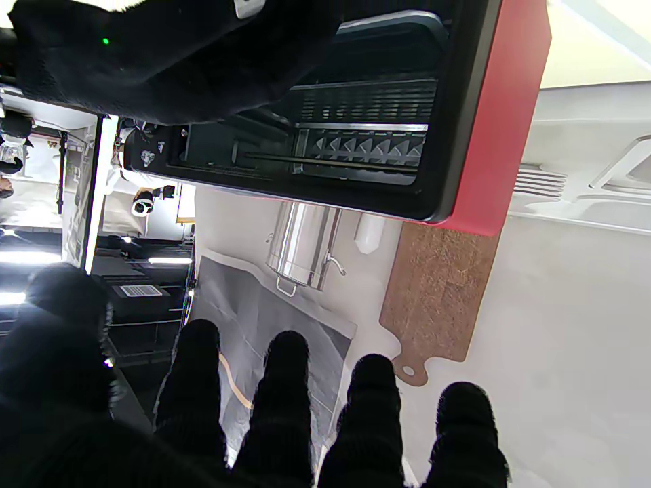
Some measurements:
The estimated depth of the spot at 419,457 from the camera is 577 millimetres.
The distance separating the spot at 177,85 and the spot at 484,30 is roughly 155 millimetres.
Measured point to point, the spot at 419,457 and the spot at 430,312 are 224 millimetres apart.
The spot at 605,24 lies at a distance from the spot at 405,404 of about 548 millimetres.
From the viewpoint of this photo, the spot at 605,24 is 173 millimetres away.
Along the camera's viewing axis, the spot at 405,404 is 596 millimetres out.
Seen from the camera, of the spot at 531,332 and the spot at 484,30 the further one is the spot at 531,332.
